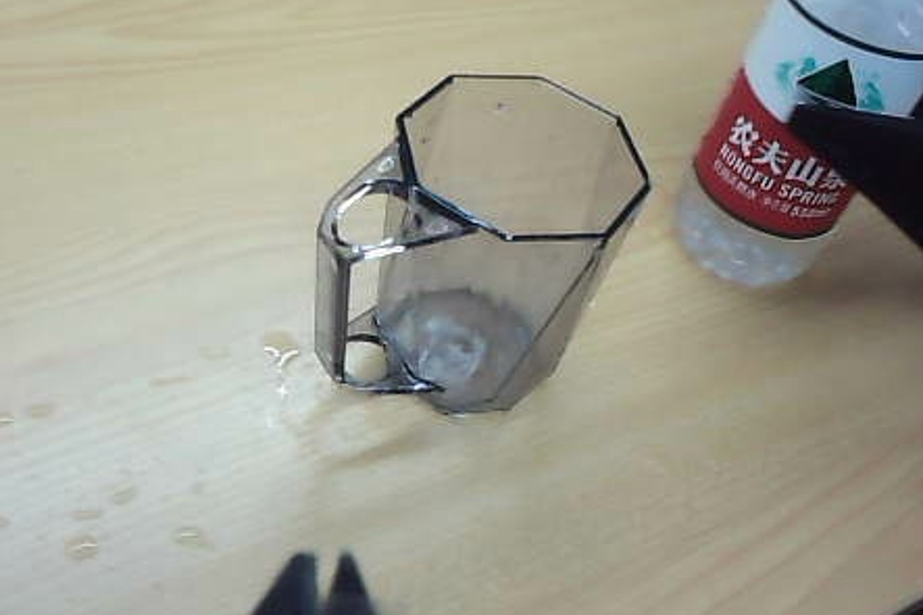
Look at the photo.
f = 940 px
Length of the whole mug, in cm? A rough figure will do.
13 centimeters

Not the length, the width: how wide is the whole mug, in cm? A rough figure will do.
9 centimeters

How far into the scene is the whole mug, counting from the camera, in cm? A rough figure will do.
35 centimeters

